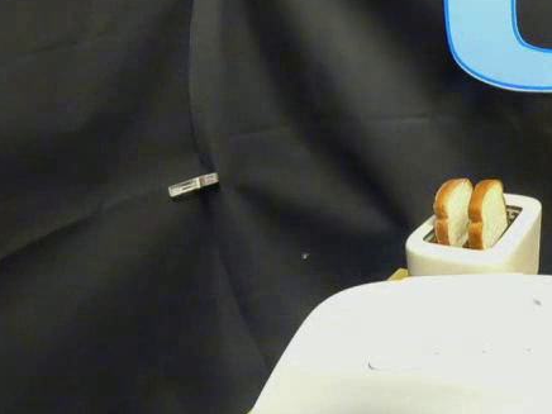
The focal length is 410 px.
how far is pixel x=227, y=19 from pixel x=307, y=65 in real life
=> 0.254m.
how far is pixel x=512, y=156 from pixel x=381, y=125 in real life
=> 0.223m.
how far is pixel x=372, y=103 from pixel x=256, y=13 in real life
=> 0.349m.
Which one's nearer, pixel x=512, y=156 or pixel x=256, y=13?
=> Pixel x=512, y=156.
From where the camera stands, is pixel x=253, y=360 or pixel x=372, y=103 closer?
=> Pixel x=372, y=103.
Where along the depth axis is pixel x=227, y=19, counting from the camera?
=> 0.790m.
